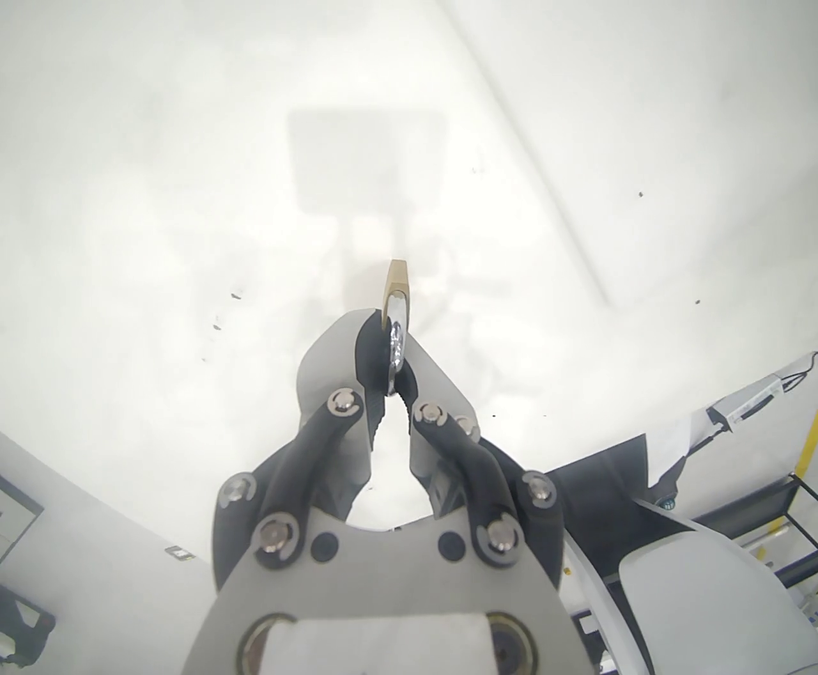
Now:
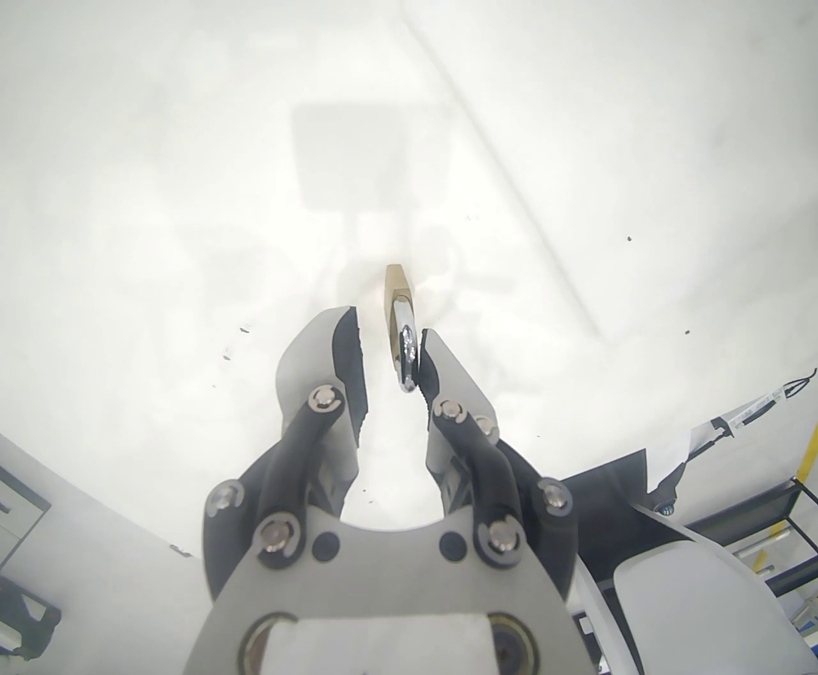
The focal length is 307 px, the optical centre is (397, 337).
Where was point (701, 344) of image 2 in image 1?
[709, 316]
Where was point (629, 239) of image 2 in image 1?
[635, 198]
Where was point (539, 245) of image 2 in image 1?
[542, 204]
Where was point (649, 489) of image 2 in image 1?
[650, 484]
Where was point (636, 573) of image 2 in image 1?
[642, 565]
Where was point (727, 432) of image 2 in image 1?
[726, 427]
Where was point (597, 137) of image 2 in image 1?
[601, 86]
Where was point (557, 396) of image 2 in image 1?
[562, 373]
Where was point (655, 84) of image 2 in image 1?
[657, 34]
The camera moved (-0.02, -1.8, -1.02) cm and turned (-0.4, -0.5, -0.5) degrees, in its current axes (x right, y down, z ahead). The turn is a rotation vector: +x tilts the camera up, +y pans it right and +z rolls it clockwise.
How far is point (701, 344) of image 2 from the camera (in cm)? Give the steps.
Match in image 1: (709, 316)
Lens distortion: too large to triangulate
Depth: about 20.0 cm
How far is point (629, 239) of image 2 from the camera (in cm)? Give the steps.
Match in image 1: (635, 198)
Lens distortion: too large to triangulate
Depth: about 15.6 cm
